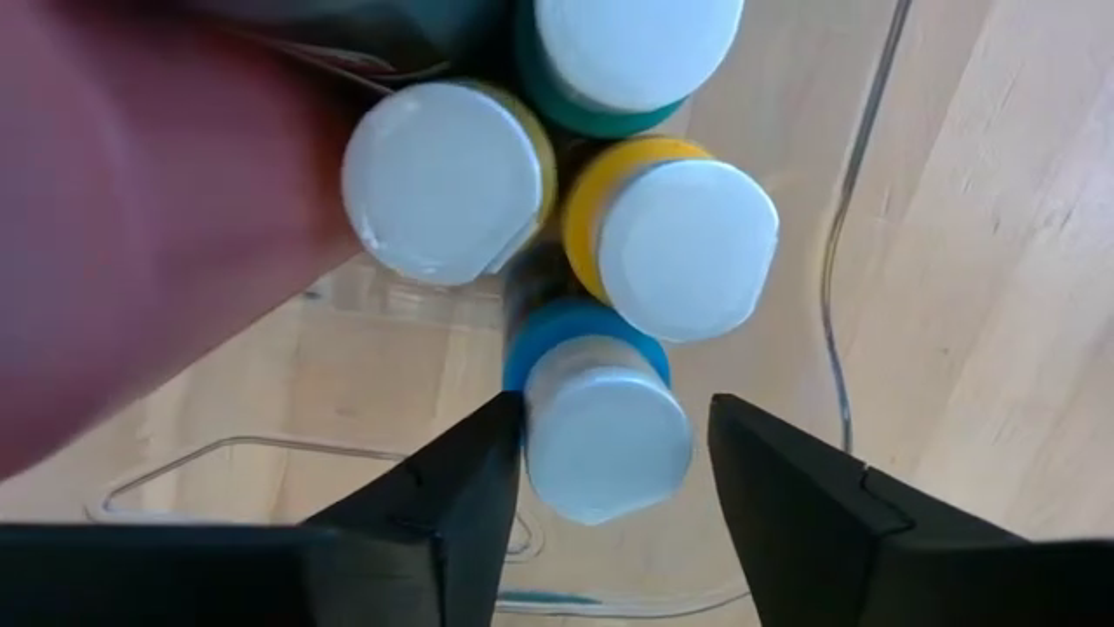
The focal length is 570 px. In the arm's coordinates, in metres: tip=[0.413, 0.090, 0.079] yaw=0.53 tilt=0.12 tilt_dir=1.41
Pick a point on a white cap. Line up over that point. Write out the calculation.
White cap: at (601, 427)
Spot straight below the gripper: (614, 417)
Gap right in the image ≈ -0.006 m
Gap up in the image ≈ 0.009 m
Image right, in the arm's axes = (cos(yaw), sin(yaw)) = (cos(0.53), sin(0.53)) = (0.863, 0.506)
Image up, in the arm's axes = (-sin(yaw), cos(yaw)) = (-0.506, 0.863)
Move = gap right × image right + gap up × image up = -0.006 × (0.863, 0.506) + 0.009 × (-0.506, 0.863) = (-0.010, 0.005) m
Target = tip + move = (0.413, 0.090) + (-0.010, 0.005) = (0.403, 0.095) m
Length of the move = √((-0.010)² + 0.005²) = 0.011 m
Lined up before the move (within 0.02 m)? 0.011 < 0.02, so yes
